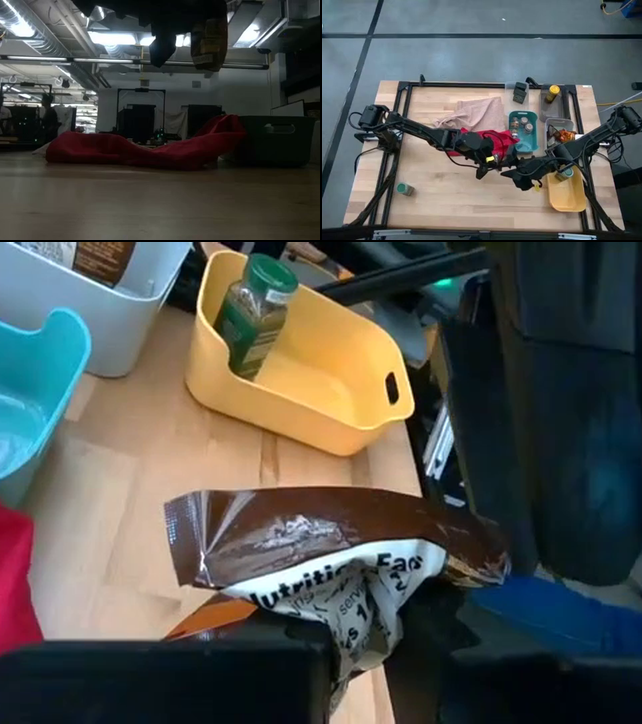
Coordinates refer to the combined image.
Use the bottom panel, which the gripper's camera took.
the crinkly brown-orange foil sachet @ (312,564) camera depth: 72 millimetres
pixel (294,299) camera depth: 426 millimetres
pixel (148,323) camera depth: 308 millimetres
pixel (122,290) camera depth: 397 millimetres
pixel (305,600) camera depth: 71 millimetres
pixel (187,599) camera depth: 269 millimetres
